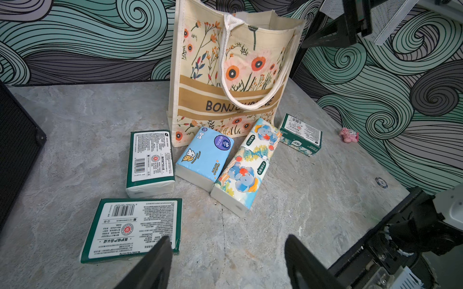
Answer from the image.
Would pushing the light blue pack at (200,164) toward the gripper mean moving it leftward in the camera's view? no
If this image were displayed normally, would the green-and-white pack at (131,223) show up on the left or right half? left
